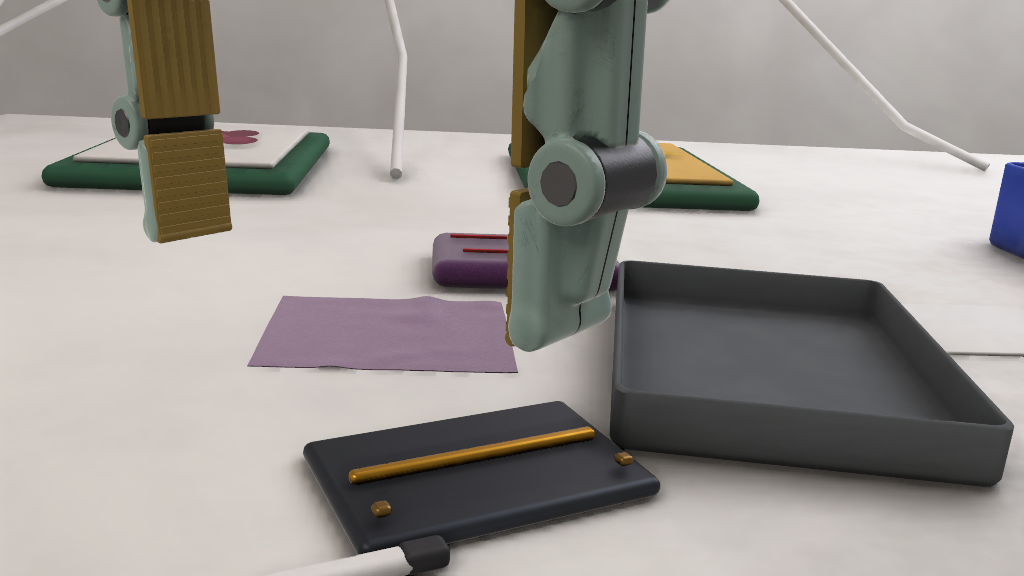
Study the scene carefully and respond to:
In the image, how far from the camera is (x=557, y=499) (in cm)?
40.3

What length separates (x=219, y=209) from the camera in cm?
36.5

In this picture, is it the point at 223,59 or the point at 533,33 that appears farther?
the point at 223,59

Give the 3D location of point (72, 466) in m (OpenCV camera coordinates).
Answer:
(-0.211, 0.086, 0.428)

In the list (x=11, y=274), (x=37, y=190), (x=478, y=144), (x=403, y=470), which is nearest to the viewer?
(x=403, y=470)

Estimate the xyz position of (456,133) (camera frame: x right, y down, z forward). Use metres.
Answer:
(-0.099, -0.277, 1.599)

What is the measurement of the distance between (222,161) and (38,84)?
1.96 metres

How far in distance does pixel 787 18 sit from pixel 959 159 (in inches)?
25.82

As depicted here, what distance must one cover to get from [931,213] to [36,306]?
1.00 metres

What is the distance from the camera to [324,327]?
2.048ft

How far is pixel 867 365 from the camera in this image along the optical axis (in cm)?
59.5

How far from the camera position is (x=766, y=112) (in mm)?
2167

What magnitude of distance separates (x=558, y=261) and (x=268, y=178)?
846mm

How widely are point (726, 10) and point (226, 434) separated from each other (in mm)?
1890

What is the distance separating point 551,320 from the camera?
0.760 feet

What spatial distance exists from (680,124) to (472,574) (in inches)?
75.42

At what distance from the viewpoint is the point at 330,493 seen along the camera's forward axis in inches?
15.82

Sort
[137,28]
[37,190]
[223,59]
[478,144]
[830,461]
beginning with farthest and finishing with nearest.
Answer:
[223,59]
[478,144]
[37,190]
[830,461]
[137,28]

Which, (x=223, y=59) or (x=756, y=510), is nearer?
(x=756, y=510)

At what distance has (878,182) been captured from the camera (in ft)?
4.36

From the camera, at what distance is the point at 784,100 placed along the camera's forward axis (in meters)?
2.16

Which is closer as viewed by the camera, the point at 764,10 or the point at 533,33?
the point at 533,33

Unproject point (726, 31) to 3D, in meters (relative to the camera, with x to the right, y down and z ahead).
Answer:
(0.505, -0.603, 2.101)
